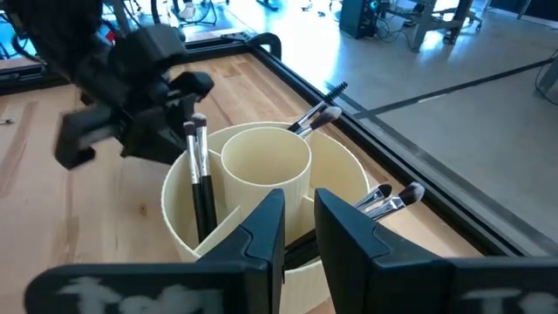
### Is the dark-handled brush seen at column 200, row 182 rightward of where the gripper currently is? Answer in JSON.
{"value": false}

### From the fingertips, how far forward (along the gripper axis) is the dark-handled brush seen at column 200, row 182, in m? Answer in JSON.
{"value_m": 0.11}

